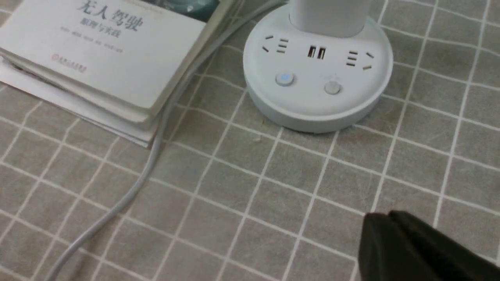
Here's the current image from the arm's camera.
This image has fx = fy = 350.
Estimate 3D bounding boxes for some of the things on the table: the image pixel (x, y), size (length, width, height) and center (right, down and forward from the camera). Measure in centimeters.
1. round white power strip: [301, 81]; [12.9, 11.2, 3.4]; [5.8, -6.2, 32.8] cm

